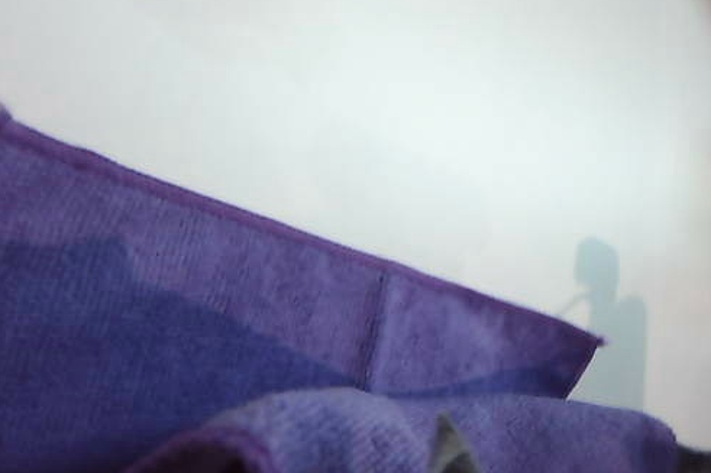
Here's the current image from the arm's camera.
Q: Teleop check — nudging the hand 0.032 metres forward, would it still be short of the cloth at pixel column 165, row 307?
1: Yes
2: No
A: 1
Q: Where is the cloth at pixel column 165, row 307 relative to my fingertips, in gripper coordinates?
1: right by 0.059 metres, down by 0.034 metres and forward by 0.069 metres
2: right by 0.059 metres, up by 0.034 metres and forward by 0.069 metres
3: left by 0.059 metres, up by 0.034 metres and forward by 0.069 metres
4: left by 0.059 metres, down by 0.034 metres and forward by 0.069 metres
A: 4
